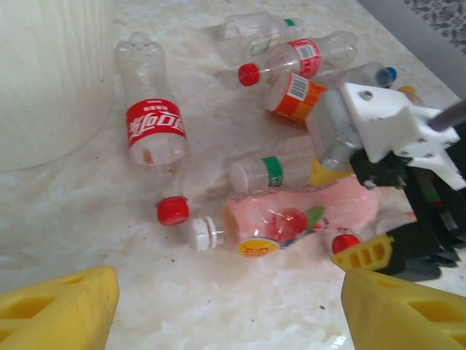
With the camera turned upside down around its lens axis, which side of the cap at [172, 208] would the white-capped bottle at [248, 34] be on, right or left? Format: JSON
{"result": "left"}
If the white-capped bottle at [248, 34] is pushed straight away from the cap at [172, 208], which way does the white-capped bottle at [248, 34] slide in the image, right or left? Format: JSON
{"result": "right"}
